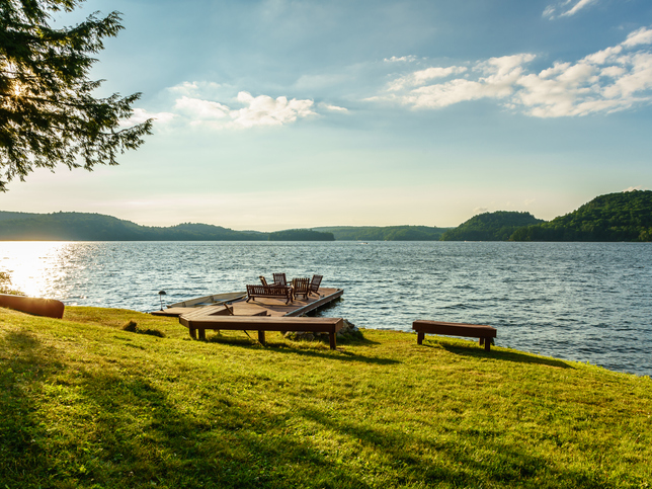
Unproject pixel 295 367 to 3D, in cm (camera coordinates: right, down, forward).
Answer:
(-65, 260, 766)

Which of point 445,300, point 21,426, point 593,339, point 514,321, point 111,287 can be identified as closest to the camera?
point 21,426

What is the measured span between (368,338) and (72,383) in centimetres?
898

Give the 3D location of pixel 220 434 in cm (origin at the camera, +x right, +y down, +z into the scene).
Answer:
(-123, 222, 422)

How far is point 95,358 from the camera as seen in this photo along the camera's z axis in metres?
5.94

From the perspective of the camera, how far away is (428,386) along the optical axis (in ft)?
22.1

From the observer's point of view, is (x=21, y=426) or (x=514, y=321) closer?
(x=21, y=426)

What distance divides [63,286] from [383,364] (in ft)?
141

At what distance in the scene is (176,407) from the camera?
4.73m

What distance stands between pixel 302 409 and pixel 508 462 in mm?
2701

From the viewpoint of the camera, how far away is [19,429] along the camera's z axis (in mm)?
3631

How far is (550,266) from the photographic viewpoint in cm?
5793

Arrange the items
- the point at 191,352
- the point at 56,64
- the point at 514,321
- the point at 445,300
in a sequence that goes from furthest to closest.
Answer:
the point at 445,300
the point at 514,321
the point at 56,64
the point at 191,352

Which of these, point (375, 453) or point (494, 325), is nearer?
point (375, 453)

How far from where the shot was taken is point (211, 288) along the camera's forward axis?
118 ft

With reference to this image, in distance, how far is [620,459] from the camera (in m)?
4.39

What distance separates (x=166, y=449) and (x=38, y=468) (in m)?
1.05

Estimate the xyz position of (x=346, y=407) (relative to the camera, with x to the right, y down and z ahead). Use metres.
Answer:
(0.32, 2.48, 5.46)

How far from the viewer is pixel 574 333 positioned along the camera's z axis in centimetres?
1834

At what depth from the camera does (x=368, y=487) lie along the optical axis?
11.6ft

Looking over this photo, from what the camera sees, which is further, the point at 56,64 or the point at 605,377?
the point at 56,64

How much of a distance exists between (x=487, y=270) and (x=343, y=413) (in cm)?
5096

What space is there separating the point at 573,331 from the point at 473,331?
12.6 metres
